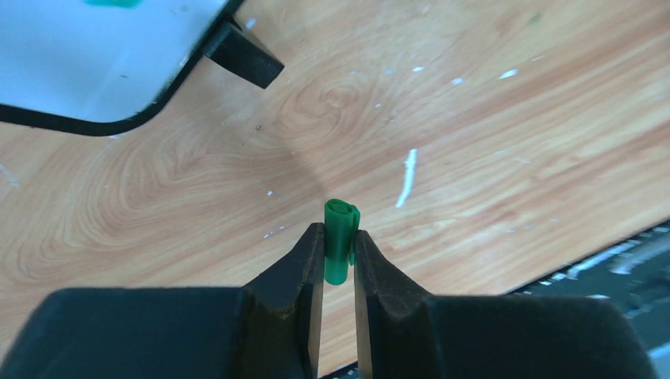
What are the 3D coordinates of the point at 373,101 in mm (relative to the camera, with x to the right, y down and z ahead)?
(16, -44, 165)

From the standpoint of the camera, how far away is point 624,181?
0.20 m

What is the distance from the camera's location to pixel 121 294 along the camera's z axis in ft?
0.11

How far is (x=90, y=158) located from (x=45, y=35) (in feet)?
0.29

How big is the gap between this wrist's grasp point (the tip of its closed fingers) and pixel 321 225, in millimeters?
10

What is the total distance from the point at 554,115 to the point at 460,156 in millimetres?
54

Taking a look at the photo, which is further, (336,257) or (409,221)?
(409,221)

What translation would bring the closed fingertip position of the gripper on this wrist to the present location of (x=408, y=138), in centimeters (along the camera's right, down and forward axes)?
(3.5, -4.6, 2.5)

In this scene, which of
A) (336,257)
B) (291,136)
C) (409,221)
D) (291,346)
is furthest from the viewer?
(409,221)

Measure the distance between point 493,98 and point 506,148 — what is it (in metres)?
0.03

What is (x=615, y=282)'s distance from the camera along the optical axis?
23.5 cm

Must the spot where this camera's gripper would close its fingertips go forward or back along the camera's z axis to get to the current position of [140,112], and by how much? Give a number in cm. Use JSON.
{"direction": "back", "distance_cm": 2.6}

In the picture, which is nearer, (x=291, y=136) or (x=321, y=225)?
(x=321, y=225)

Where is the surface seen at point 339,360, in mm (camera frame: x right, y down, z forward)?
(-1, 115, 234)

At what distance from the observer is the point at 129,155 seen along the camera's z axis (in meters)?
0.16

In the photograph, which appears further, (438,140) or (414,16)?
(438,140)

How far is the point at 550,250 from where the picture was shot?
0.22m

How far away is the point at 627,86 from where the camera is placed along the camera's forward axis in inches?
6.98

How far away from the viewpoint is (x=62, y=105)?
10.2 centimetres

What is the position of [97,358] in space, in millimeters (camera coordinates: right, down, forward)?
(-21, 14, 29)

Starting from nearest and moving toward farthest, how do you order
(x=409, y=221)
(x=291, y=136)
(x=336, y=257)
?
(x=336, y=257)
(x=291, y=136)
(x=409, y=221)

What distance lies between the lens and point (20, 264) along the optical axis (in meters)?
0.18

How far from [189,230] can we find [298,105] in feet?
0.29

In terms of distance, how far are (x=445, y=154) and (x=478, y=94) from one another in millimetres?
34

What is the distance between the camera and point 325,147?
171mm

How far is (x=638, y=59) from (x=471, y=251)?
132mm

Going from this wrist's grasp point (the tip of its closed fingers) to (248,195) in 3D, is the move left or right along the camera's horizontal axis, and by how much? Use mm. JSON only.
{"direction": "left", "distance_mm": 47}
